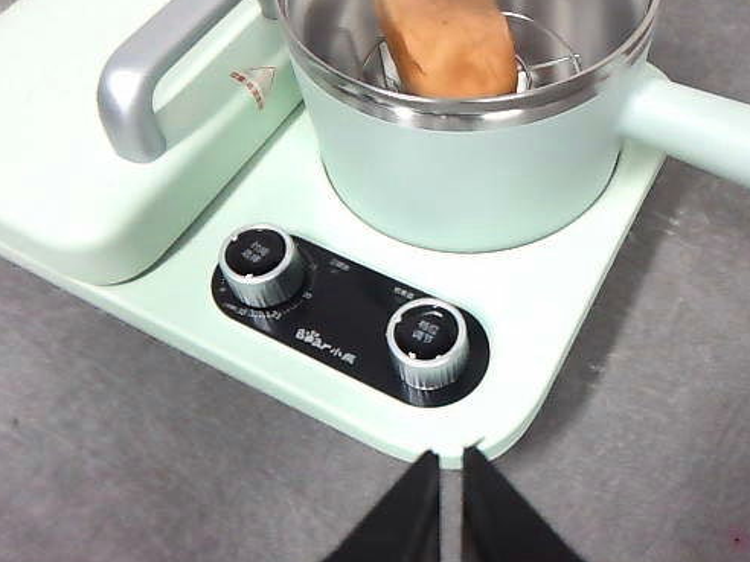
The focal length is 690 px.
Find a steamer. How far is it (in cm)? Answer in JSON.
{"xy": [467, 174], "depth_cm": 27.3}
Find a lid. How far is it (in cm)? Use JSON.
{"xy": [587, 3], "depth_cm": 31.7}
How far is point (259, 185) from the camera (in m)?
0.346
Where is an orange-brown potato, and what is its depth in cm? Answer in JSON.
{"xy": [441, 26], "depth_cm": 28.2}
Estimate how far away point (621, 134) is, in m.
0.299
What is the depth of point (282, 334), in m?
0.301
